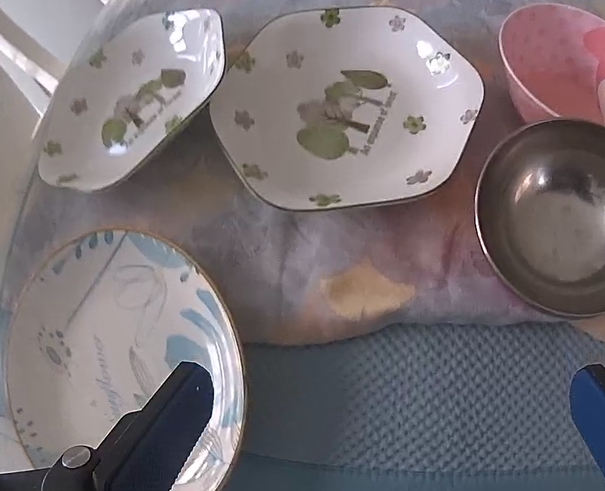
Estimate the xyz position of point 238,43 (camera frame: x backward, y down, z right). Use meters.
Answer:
(-0.355, -0.180, -0.064)

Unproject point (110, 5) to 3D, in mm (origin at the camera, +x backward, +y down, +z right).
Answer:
(-426, -283, -249)

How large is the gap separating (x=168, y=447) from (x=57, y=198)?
0.314 m

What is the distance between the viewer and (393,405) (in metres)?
0.239

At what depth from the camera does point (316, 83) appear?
32.3cm

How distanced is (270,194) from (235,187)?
0.036 metres

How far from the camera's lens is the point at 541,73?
0.294 metres

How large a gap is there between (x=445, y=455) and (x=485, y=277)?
0.115 metres

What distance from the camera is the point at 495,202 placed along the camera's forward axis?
0.751ft

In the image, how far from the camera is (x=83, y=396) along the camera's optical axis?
0.257 m

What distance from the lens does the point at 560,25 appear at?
0.263 meters

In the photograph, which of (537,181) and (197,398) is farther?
(537,181)

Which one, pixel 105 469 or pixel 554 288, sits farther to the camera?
pixel 554 288

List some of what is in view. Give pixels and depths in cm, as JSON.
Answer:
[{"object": "smaller matching plate", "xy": [134, 107], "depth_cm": 34.7}]

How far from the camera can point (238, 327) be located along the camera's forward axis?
0.267 m

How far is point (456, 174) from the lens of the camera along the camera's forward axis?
28.0cm

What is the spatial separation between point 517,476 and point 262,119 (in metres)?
0.304

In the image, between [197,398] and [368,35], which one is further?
[368,35]
